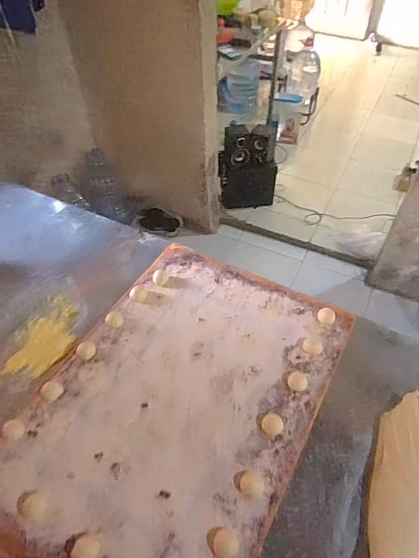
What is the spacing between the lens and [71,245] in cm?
91.7

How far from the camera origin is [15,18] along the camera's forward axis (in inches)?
60.93

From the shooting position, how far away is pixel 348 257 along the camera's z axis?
2130 millimetres

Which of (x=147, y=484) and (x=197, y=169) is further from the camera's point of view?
(x=197, y=169)

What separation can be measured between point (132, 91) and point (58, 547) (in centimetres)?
192.8

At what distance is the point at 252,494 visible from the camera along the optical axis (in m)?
0.518

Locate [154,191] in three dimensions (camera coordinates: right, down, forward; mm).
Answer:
(-304, -485, 2183)

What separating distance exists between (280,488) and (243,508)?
0.208 feet

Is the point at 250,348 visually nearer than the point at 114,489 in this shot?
No

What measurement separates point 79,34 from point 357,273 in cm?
179.0

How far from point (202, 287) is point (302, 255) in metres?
1.580

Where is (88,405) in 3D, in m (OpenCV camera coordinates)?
(-0.199, 0.210, 0.623)

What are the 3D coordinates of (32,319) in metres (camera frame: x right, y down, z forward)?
(-0.352, 0.084, 0.771)

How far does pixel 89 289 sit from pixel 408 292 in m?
1.653

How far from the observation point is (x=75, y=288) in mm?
828

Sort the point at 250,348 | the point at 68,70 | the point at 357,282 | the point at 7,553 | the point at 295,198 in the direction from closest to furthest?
the point at 7,553 < the point at 250,348 < the point at 68,70 < the point at 357,282 < the point at 295,198

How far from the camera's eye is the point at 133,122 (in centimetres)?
202.2

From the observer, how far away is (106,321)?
734mm

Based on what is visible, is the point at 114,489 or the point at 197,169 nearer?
the point at 114,489

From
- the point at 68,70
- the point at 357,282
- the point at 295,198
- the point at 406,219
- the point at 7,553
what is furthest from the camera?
the point at 295,198

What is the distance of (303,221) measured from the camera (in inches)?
92.87

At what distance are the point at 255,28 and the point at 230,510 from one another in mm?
2449

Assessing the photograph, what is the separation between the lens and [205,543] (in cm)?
48.6
